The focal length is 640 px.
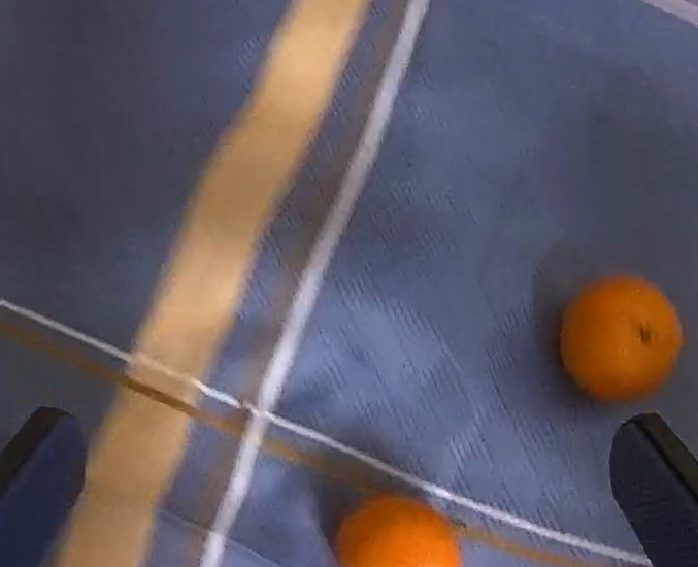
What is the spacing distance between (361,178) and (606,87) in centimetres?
10.6

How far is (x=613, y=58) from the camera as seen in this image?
0.749ft

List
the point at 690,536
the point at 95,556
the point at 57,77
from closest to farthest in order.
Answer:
1. the point at 690,536
2. the point at 95,556
3. the point at 57,77

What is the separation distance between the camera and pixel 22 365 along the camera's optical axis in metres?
0.190

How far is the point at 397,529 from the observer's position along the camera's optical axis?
15.7 centimetres

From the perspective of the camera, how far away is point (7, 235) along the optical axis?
0.202 metres

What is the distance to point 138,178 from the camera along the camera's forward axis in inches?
8.22

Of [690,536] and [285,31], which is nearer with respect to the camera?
[690,536]

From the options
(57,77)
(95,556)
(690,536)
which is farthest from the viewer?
(57,77)

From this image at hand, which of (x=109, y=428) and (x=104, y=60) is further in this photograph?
(x=104, y=60)

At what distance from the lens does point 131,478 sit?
18.2cm

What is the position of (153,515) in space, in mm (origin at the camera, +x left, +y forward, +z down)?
(59, 179, 72)

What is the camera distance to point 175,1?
0.231 metres

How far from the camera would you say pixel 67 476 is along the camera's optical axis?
0.099 metres

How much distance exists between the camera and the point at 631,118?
0.725ft

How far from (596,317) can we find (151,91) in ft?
0.565

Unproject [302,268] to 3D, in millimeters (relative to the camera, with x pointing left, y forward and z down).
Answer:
(15, 202, -5)

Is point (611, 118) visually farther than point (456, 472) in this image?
Yes

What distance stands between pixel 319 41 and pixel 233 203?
0.072m

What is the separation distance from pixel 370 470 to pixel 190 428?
5.6 centimetres

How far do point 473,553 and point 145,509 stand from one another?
0.330 feet

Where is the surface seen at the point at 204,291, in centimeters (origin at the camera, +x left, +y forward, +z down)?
(4.6, 19.9, 0.3)

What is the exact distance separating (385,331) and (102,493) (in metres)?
0.103
